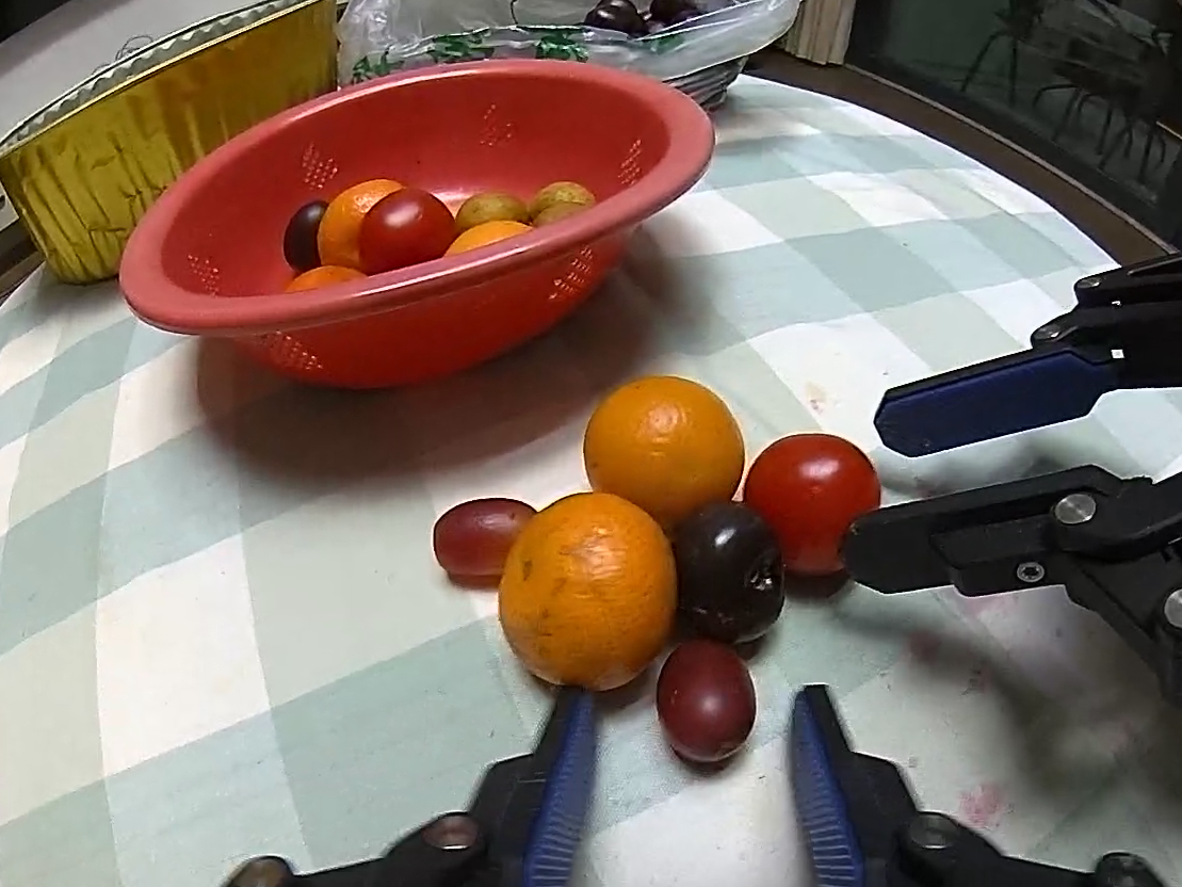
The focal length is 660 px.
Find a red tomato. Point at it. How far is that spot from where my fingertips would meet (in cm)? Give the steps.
Where the fingertips would meet: at (688, 710), depth ≈ 13.1 cm
Red tomato: at (810, 499), depth ≈ 13.4 cm
Forward = object depth - fingertip depth = 13.4 - 13.1 = 0.3 cm
Right of the fingertips ≈ 2.5 cm
Down from the fingertips ≈ -4.3 cm
Straight-line distance = √(forward² + right² + down²) = √(0.3² + 2.5² + (-4.3)²) = 5.0 cm
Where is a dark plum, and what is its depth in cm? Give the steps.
Pixel: (728, 574)
Opposite edges: (724, 503), (733, 646)
Span in pixels = √((733 - 724)² + (646 - 503)²) = 143 px
Real span ≈ 2.9 cm
Depth = focal length × real span / span in pixels = 660 × 2.9 / 143 = 13.4 cm
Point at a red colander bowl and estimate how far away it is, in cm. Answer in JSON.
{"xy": [456, 332], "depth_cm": 15.3}
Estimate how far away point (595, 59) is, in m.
0.246
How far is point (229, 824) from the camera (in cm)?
10.5
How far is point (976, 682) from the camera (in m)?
0.141
